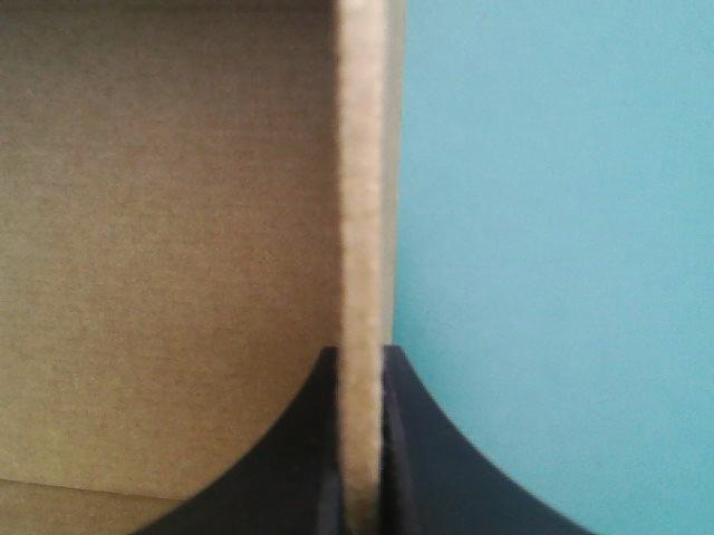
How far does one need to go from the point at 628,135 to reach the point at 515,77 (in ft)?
0.27

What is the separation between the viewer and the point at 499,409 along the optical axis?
34.5cm

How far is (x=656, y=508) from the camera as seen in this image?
328mm

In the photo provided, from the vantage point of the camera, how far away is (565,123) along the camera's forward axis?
1.217 feet

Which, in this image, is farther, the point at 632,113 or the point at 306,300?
the point at 632,113

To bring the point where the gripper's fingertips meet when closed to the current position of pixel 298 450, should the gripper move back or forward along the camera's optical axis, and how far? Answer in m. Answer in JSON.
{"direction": "back", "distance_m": 0.044}

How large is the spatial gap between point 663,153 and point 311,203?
30.5cm

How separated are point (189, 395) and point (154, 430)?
16 millimetres

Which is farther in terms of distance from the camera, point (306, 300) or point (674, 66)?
point (674, 66)

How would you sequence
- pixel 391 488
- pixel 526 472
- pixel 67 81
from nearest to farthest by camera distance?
pixel 391 488 < pixel 67 81 < pixel 526 472

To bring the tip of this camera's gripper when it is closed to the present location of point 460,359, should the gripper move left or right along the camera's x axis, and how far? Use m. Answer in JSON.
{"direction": "right", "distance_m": 0.065}

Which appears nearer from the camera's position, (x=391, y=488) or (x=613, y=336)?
(x=391, y=488)

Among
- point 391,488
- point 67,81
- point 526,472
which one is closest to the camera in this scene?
point 391,488

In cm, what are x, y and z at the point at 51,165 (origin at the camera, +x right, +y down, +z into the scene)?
(-8.2, -2.1, 15.0)

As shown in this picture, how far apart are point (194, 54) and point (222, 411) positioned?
0.331 ft

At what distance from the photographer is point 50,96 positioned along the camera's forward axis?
0.15 meters

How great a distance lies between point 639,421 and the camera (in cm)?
33.7

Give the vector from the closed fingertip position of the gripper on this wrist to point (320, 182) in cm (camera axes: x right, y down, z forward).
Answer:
(-1.1, -4.8, 2.5)

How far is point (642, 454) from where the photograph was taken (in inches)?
13.15

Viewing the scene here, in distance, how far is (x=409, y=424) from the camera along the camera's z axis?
8.6 centimetres

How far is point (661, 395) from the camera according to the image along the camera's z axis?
339 mm

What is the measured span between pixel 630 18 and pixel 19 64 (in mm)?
373

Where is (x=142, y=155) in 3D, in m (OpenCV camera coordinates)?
(-0.056, -0.023, 0.146)

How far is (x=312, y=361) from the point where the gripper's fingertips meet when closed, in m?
0.04

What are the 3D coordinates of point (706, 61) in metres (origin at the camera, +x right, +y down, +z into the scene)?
(0.232, -0.119, 0.367)

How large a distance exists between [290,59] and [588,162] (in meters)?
0.28

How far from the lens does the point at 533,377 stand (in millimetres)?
347
